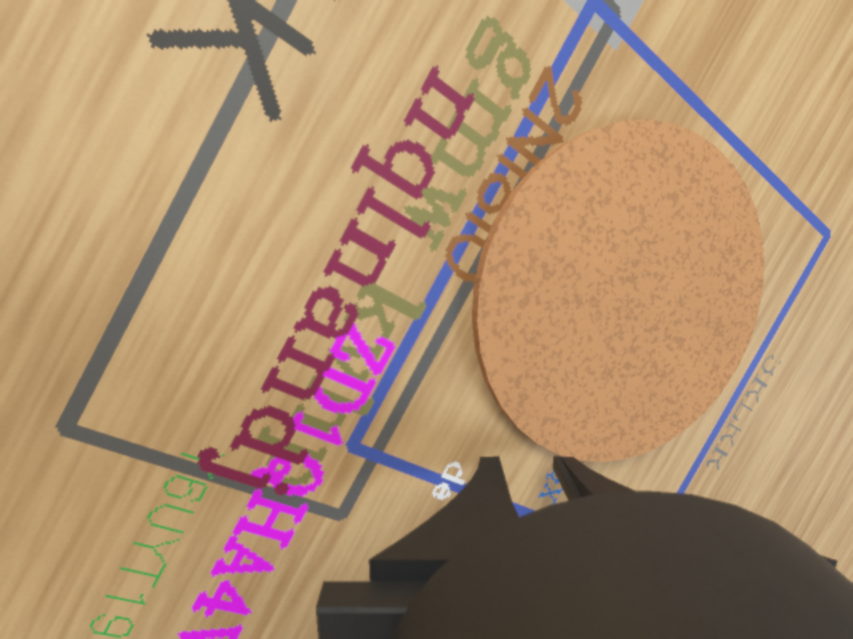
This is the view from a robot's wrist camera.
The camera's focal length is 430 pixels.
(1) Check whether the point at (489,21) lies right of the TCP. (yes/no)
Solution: No
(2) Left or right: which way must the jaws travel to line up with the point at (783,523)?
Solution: Right
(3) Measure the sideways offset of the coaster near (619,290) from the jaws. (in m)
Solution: Right by 0.027 meters
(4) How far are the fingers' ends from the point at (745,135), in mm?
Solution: 123 millimeters
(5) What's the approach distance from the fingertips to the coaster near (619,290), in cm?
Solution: 1.1 centimeters
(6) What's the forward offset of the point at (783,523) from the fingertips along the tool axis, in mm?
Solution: 40 millimeters
